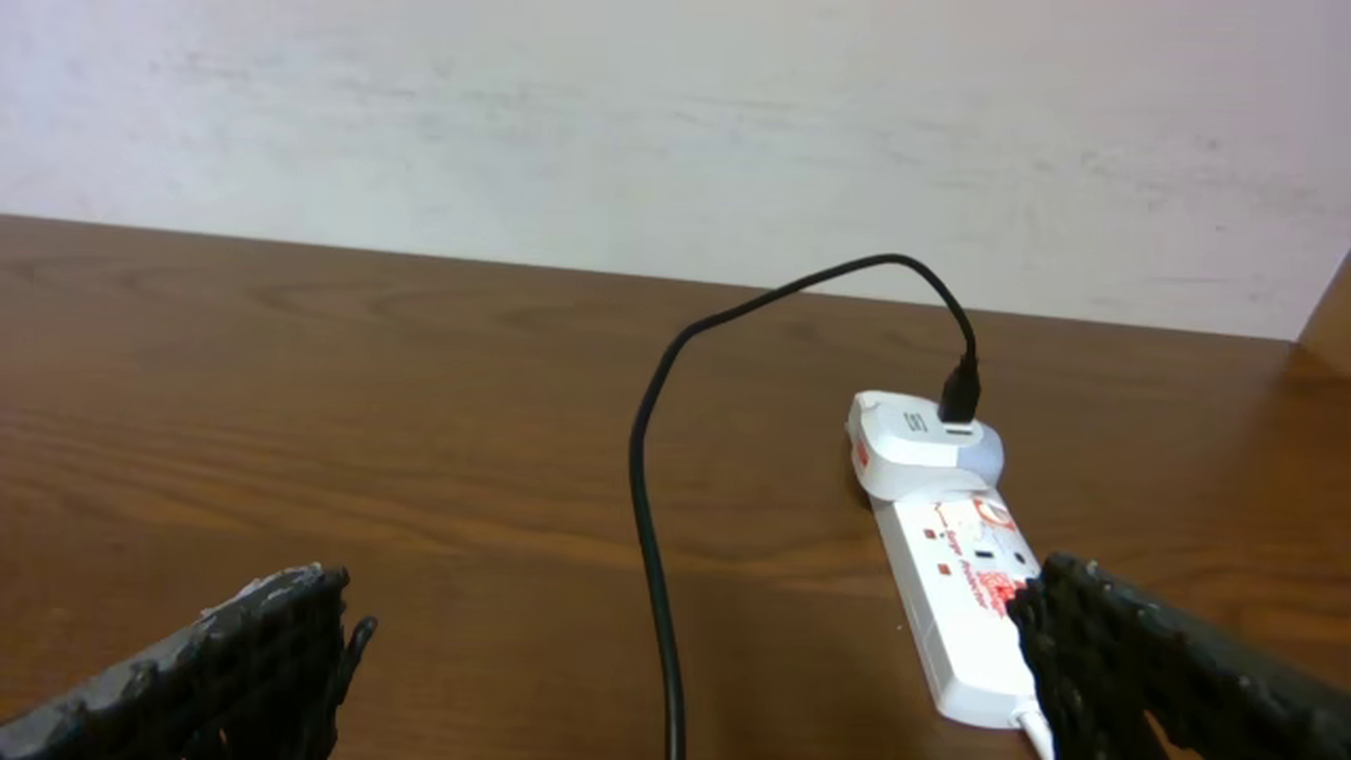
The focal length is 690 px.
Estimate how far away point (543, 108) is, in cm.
56.1
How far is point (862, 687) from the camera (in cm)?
28.0
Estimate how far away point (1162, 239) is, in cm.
58.8
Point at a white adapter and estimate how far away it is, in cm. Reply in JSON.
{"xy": [925, 463], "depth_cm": 33.6}
